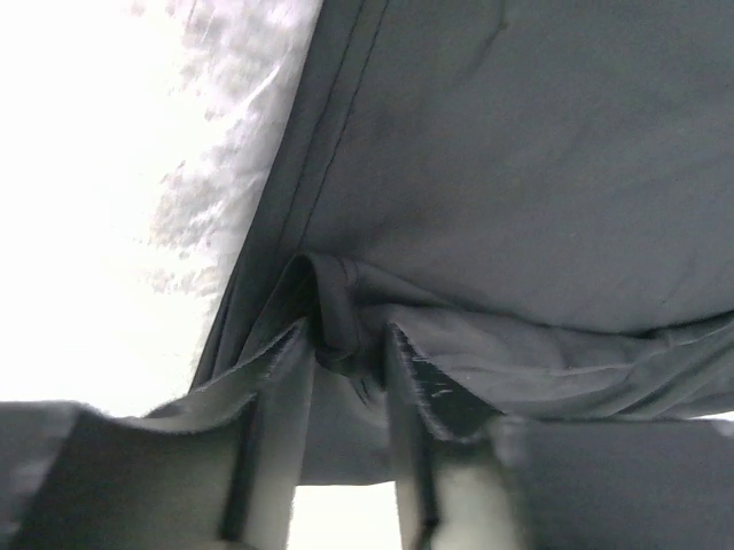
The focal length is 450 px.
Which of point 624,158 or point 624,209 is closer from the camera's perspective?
point 624,158

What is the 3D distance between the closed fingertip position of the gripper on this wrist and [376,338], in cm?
2.3

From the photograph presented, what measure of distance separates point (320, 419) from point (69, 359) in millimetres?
110

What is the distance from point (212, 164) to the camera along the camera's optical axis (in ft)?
0.390

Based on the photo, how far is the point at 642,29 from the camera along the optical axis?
0.463 ft

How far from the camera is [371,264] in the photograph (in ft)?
0.539

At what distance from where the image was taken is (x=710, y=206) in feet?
0.733

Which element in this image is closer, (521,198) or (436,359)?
(521,198)

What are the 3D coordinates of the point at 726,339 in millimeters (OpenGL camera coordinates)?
(258, -44, -316)

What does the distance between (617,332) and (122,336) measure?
262 mm

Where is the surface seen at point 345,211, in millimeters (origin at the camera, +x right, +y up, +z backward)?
(-6, 21, -144)

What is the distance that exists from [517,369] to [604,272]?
0.067 meters

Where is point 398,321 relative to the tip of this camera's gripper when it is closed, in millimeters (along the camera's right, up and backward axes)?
(19, 0, -31)

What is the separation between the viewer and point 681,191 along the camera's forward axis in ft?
0.685

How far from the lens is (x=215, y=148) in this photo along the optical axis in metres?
0.116

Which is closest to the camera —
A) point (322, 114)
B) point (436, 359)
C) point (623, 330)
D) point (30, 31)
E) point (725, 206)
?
point (30, 31)

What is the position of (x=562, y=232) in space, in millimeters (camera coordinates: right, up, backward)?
(87, 20, -196)

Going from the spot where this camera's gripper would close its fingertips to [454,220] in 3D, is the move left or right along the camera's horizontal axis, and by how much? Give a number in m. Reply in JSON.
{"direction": "right", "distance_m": 0.039}

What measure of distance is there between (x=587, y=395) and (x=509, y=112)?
216 mm

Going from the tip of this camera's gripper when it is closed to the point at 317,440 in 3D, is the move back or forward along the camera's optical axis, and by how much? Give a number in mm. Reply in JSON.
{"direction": "forward", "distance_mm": 66}

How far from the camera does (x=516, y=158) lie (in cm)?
15.9

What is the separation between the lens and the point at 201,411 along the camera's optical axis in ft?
0.242

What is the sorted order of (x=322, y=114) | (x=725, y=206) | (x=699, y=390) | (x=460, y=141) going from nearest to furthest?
(x=322, y=114), (x=460, y=141), (x=725, y=206), (x=699, y=390)

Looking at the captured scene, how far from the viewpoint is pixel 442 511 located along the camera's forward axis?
2.01 inches

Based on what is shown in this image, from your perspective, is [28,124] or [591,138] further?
[591,138]

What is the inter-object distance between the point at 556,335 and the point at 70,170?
0.224 meters

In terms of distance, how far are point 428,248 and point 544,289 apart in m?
0.080
